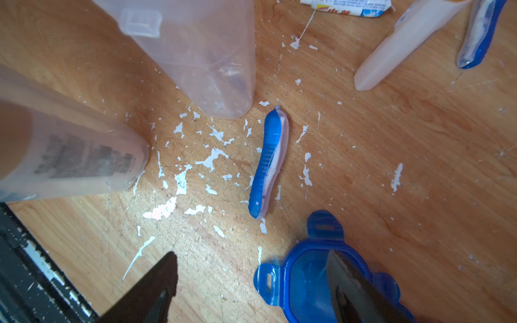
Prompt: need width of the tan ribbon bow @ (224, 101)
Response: I can't answer that: there isn't a tan ribbon bow in the photo.

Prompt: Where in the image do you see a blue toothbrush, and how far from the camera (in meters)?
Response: (268, 162), 0.178 m

